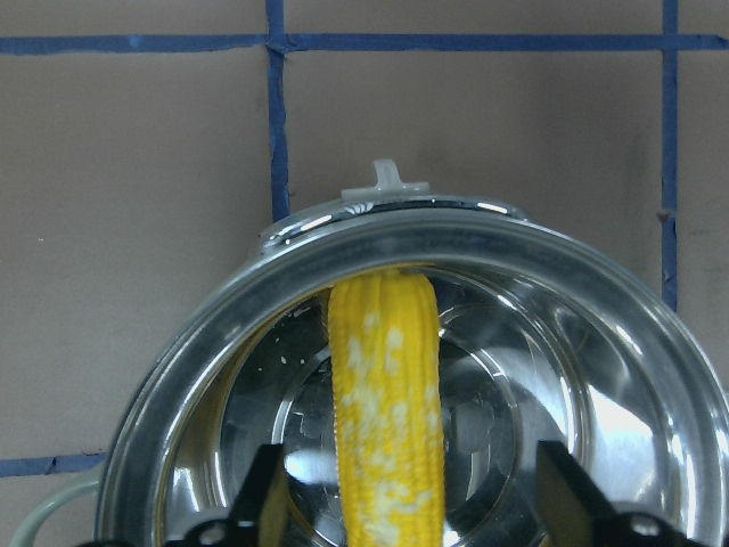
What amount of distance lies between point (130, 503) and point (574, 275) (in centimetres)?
17.7

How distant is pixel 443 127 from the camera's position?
313mm

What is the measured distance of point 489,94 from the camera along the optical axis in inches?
12.39

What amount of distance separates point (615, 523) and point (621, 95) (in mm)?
287

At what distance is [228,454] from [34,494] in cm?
14.1

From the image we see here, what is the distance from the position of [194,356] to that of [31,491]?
0.209m

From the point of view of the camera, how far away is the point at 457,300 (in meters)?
0.266

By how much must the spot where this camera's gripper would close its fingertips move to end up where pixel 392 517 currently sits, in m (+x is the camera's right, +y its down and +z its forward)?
(-0.002, 0.048, 0.070)

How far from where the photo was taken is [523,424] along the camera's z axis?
0.926ft

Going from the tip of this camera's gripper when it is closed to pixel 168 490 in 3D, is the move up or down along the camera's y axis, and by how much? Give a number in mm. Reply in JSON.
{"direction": "down", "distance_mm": 22}

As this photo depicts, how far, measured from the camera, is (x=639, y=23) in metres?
0.321

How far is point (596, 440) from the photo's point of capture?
0.254 metres

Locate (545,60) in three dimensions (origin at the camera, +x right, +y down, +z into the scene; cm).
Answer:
(10.6, -12.9, 31.7)

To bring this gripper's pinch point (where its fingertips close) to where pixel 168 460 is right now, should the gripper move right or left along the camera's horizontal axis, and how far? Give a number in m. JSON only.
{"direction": "left", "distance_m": 0.084}

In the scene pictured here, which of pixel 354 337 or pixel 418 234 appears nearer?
pixel 418 234

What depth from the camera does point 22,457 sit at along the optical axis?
304 mm

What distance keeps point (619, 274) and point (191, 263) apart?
22.4 centimetres

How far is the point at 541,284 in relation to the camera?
7.99 inches

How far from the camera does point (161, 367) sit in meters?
0.176

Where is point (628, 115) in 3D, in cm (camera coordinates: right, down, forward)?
(16.0, -9.8, 32.3)

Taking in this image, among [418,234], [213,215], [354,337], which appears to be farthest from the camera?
[213,215]

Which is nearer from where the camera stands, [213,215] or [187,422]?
[187,422]

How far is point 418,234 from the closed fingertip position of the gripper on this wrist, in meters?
0.077

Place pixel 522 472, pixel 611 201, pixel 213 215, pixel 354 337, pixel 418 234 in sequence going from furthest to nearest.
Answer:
pixel 611 201 → pixel 213 215 → pixel 522 472 → pixel 354 337 → pixel 418 234

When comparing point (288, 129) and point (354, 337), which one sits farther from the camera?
point (288, 129)

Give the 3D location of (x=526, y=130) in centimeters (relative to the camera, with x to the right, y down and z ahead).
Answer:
(9.6, -8.7, 31.8)

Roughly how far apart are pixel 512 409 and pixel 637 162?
0.173m
